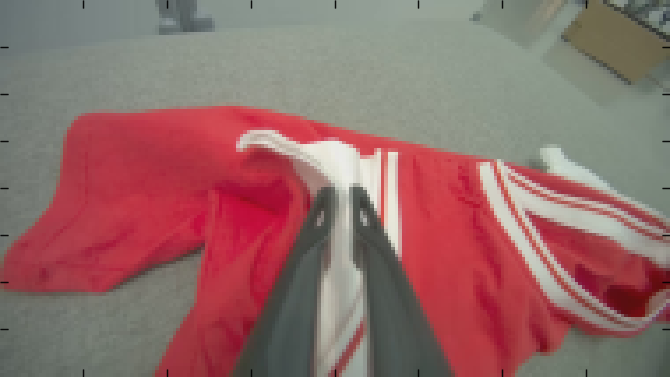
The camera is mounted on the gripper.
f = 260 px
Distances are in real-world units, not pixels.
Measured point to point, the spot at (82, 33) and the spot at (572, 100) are 78.7 cm apart.
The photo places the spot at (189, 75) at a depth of 20.4 cm.
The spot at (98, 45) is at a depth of 22.1 cm.
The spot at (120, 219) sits 12.2 cm from the camera.
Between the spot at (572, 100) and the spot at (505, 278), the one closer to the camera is the spot at (505, 278).
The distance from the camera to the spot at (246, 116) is 15.1 cm.
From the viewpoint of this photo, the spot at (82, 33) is 41.4 cm away.
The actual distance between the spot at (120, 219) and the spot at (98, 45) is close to 20.4 cm.
